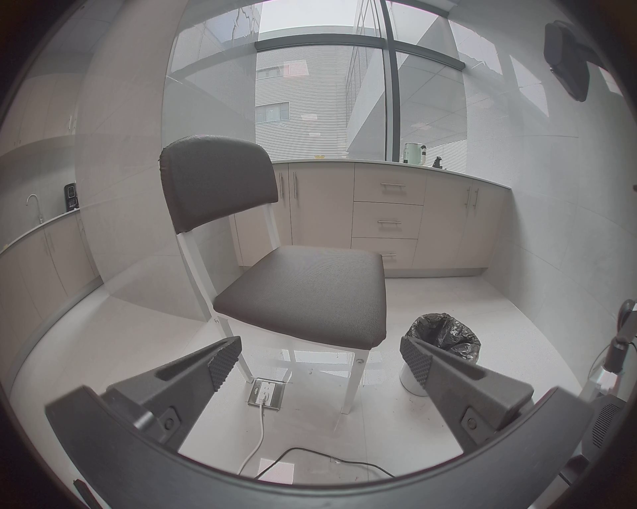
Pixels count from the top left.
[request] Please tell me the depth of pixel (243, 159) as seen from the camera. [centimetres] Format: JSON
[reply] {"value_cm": 39.5}
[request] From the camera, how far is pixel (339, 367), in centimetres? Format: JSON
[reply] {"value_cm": 61.7}
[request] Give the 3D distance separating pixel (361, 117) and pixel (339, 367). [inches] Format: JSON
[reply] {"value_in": 65.3}
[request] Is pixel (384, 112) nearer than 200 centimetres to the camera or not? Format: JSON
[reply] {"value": true}
